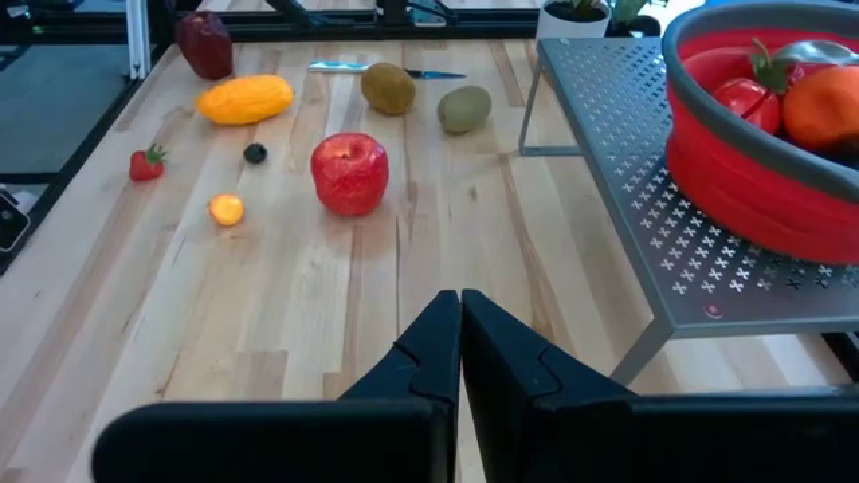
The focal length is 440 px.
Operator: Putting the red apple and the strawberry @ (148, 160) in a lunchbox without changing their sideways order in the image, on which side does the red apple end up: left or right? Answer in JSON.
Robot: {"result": "right"}
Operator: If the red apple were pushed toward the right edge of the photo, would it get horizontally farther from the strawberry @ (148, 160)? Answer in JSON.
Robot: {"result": "yes"}
